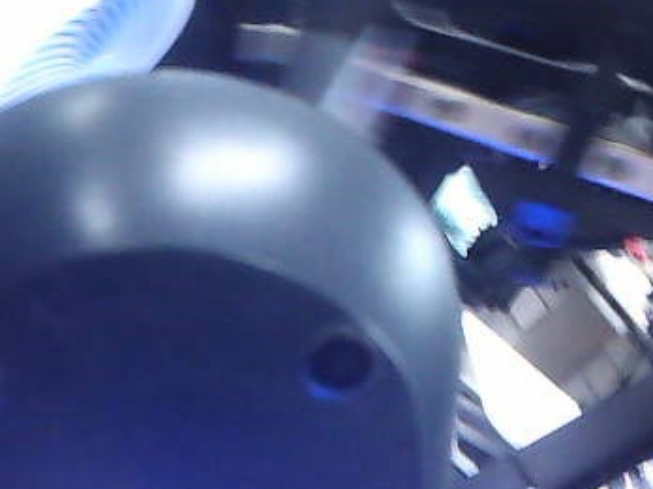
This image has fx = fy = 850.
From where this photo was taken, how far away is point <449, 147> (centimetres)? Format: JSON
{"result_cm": 23.4}
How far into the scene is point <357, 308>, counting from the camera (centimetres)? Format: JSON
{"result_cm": 7.1}
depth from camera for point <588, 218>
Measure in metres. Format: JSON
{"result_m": 0.226}
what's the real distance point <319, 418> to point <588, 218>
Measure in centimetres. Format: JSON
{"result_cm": 16.8}
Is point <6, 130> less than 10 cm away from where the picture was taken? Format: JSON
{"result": true}
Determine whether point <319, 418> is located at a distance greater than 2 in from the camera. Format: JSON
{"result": true}
